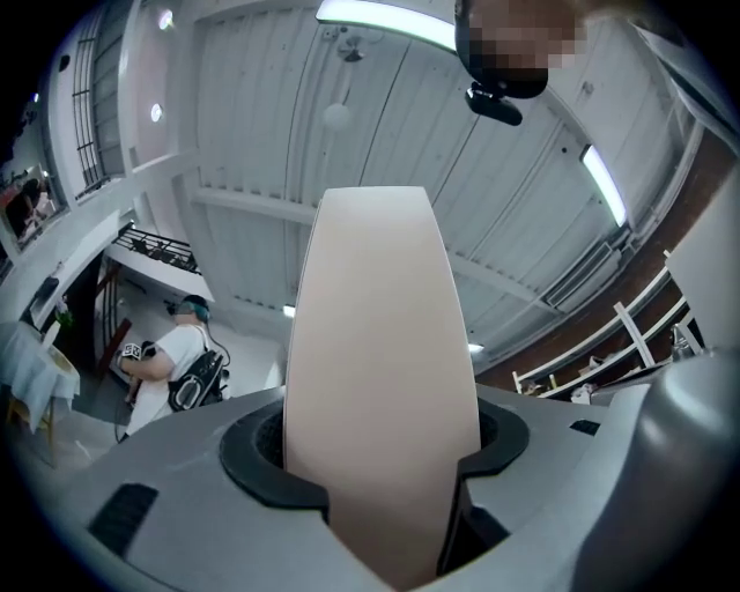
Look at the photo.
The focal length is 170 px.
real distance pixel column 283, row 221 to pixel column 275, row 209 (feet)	1
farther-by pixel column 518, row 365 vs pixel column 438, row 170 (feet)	5
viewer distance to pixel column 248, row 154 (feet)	4
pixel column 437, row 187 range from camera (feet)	5
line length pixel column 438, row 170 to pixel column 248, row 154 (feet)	6
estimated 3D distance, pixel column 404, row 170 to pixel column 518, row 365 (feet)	13
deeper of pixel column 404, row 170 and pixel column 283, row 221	pixel column 283, row 221
